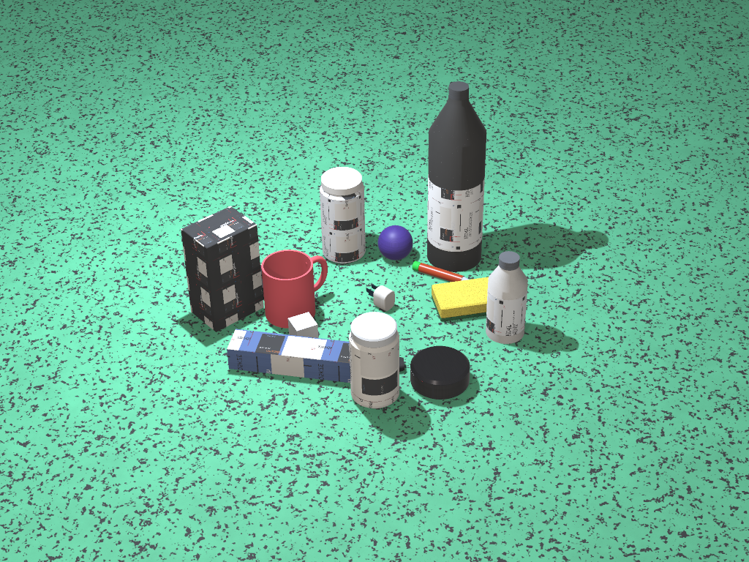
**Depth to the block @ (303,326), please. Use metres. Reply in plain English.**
The camera is 1.94 m from the block @ (303,326).

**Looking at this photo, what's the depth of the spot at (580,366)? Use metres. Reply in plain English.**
It's about 1.91 m away.

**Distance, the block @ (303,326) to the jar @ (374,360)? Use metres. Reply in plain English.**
My estimate is 0.19 m.

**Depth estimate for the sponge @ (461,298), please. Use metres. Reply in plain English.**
Looks like 2.00 m.

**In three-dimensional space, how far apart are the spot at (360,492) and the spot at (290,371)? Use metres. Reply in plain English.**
Somewhere around 0.25 m.

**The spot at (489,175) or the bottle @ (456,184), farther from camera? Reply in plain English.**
Looks like the spot at (489,175).

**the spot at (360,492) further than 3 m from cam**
No.

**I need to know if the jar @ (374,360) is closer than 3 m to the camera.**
Yes.

